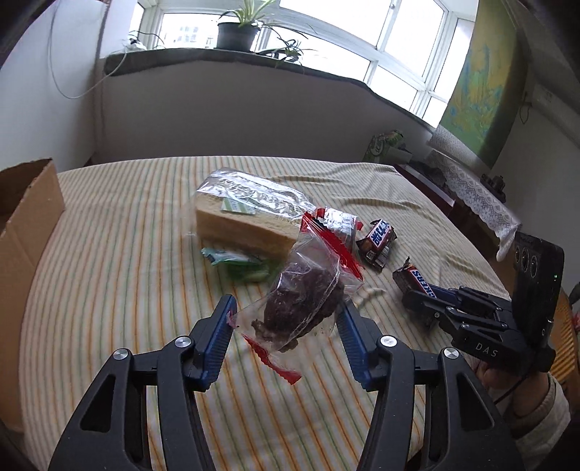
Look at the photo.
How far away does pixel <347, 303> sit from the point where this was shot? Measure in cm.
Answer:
10.4 centimeters.
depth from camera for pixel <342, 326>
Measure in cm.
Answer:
9.9 centimeters.
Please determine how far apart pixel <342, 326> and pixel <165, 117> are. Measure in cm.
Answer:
72.0 centimeters.
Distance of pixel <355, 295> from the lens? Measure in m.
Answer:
0.183 meters.
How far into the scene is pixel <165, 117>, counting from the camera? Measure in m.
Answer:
0.532 meters.
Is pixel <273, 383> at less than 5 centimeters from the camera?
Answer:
No.
